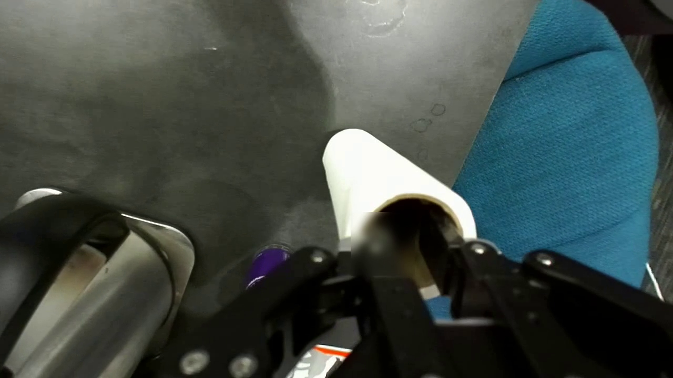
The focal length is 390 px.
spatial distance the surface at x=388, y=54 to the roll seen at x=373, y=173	20 cm
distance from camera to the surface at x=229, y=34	33 cm
